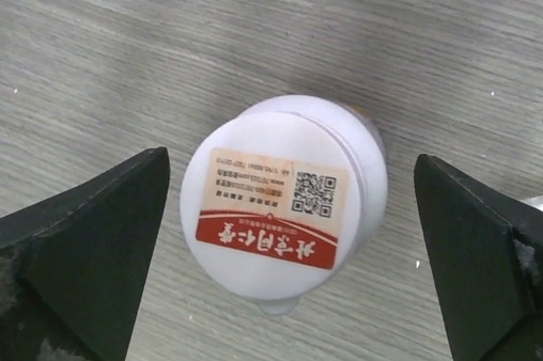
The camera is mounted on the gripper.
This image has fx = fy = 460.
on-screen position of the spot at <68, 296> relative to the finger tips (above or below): Below.
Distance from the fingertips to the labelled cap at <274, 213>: 55 mm.
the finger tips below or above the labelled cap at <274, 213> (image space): Above.
